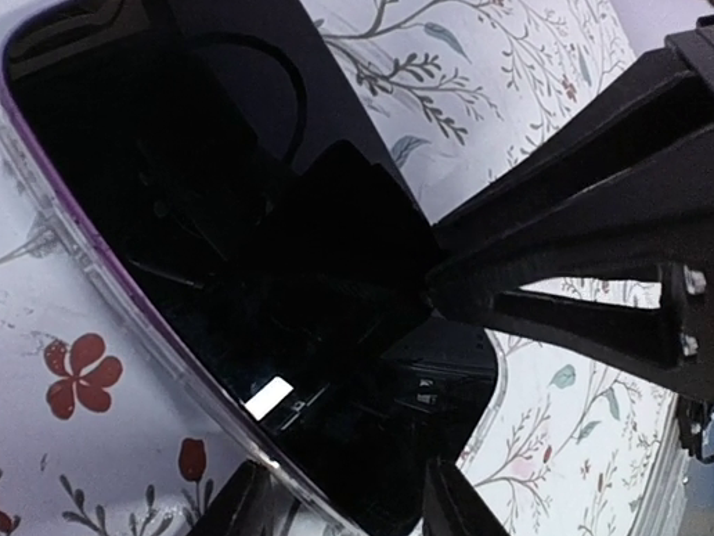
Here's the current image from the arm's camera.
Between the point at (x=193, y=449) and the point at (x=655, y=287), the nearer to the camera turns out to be the point at (x=193, y=449).
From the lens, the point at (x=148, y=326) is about 0.085m away.
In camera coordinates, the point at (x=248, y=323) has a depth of 0.090m.
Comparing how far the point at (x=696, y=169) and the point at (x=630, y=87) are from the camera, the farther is the point at (x=630, y=87).
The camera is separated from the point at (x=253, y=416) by 0.089m.
